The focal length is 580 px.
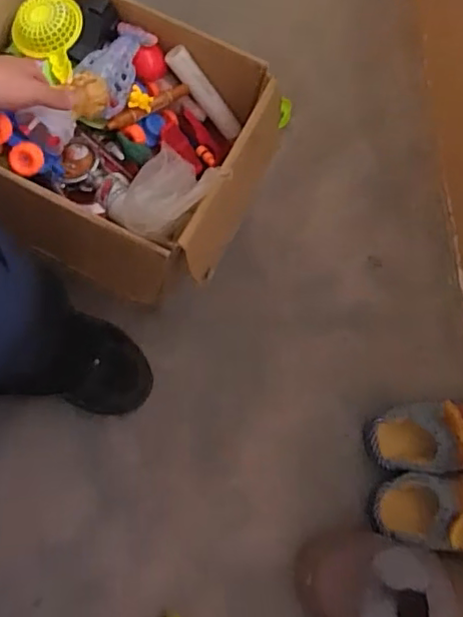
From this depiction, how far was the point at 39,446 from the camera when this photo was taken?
2.518 ft

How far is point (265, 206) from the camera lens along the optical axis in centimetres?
90.1

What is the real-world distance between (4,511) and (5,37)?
564mm

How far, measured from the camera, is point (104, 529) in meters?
0.739

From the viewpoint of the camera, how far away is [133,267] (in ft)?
2.028

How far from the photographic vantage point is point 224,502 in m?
0.770

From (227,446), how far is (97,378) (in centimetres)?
19.7

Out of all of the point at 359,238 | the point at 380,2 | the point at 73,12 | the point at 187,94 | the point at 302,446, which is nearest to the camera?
the point at 73,12

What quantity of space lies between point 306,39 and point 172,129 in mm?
439

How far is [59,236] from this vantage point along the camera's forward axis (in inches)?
24.61

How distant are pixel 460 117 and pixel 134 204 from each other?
2.127ft

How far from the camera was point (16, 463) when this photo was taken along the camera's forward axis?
0.755 metres

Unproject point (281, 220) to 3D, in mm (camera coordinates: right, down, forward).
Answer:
(76, -140, 893)

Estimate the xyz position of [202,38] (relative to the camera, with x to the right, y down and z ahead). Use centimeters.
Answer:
(-3.4, -32.7, 65.3)

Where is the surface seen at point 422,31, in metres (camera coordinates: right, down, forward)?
(0.346, -0.500, 0.990)

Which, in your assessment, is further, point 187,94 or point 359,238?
point 359,238

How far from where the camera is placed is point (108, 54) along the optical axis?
64.0 cm

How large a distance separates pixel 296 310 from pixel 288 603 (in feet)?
1.124

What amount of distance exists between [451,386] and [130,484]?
1.398 ft

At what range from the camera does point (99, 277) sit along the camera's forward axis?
2.196 ft

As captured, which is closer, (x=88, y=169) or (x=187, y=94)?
(x=88, y=169)

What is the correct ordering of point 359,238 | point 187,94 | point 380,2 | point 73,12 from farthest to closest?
point 380,2 > point 359,238 > point 187,94 > point 73,12

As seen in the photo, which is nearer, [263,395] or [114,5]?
[114,5]
